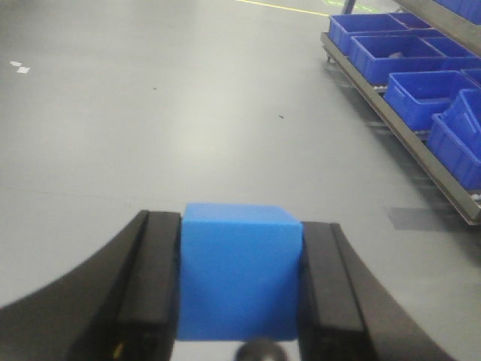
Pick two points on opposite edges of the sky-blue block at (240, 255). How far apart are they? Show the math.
True size ≈ 4.0 cm
Edges: (237, 339), (242, 205)
Size in pixels = √((242 − 237)² + (339 − 205)²) = 134 px
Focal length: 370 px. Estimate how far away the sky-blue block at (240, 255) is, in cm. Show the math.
Distance from the camera = focal length × true size / size in pixels = 370 × 4.0 / 134 = 11.0 cm
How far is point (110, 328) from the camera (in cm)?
7.4
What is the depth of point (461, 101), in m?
1.504
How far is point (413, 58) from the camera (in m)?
2.031
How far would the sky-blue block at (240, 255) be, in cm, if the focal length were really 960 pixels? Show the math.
Distance from the camera = focal length × true size / size in pixels = 960 × 4.0 / 134 = 28.7 cm
